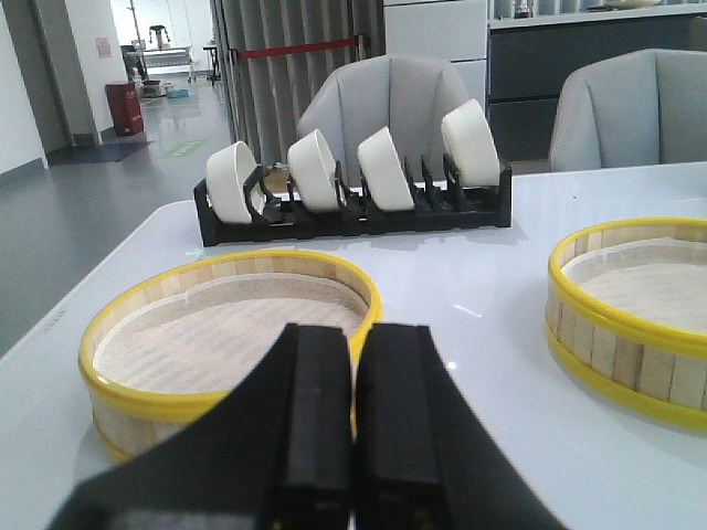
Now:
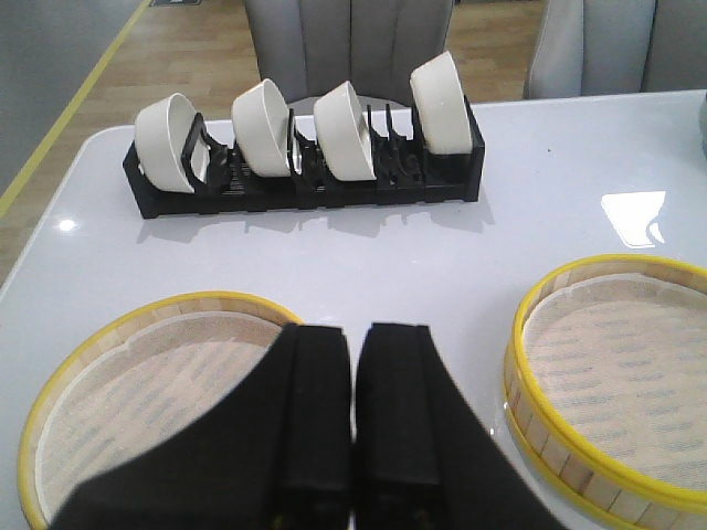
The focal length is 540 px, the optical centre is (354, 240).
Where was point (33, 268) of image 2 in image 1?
[103, 275]
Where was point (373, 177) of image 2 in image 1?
[412, 206]
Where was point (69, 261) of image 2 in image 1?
[135, 270]
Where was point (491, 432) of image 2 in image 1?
[537, 363]
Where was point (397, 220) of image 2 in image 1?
[435, 240]
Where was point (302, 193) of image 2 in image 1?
[346, 220]
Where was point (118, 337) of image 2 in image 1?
[179, 285]
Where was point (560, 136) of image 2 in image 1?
[585, 190]
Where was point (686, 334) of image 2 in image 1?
out of view
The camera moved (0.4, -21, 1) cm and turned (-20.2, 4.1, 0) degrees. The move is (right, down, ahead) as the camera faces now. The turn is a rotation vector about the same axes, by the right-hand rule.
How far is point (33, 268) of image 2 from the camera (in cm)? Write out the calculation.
Match in image 1: (103, 275)
Lens distortion: small
With the camera's turn undone = (103, 275) rotated by (20.2, -4.1, 0) degrees = (42, 78)
Shift in y = 78 - 268 = -190 px
Pixels from centre = 78 - 240 = -162 px
Depth = (focal length * move down - pixels from centre * move ahead) / shift = (540 * (-21) - (-162) * 1) / (-190) = (-11340 - (-162)) / (-190) = -11178 / (-190) = 58.8 cm
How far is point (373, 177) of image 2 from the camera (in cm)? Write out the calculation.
Match in image 1: (412, 206)
Lens distortion: small
With the camera's turn undone = (412, 206) rotated by (20.2, -4.1, 0) degrees = (376, 2)
Shift in y = 2 - 177 = -175 px
Pixels from centre = 2 - 240 = -238 px
Depth = (focal length * move down - pixels from centre * move ahead) / shift = (540 * (-21) - (-238) * 1) / (-175) = (-11340 - (-238)) / (-175) = -11102 / (-175) = 63.4 cm
